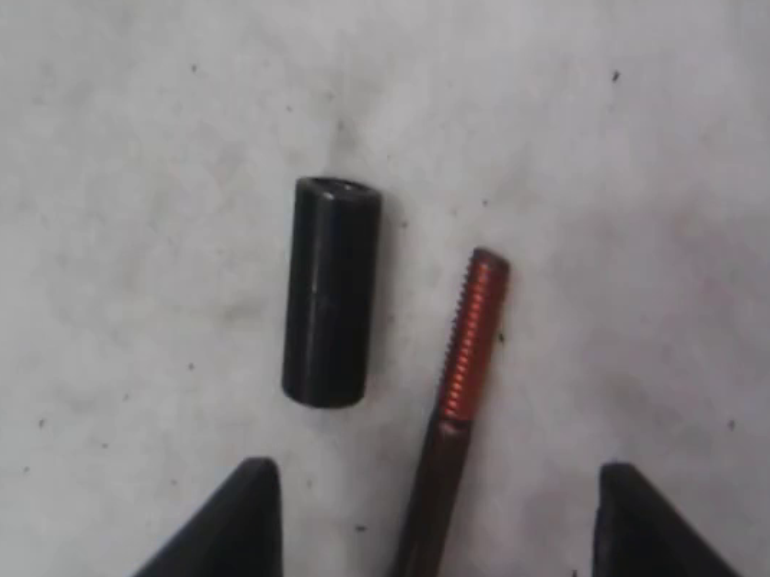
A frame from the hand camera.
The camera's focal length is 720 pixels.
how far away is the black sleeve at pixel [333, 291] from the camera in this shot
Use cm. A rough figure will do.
13 cm

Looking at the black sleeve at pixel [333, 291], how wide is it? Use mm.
15 mm

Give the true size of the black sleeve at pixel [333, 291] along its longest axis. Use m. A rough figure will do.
0.04 m

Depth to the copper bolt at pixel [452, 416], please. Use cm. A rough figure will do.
14 cm

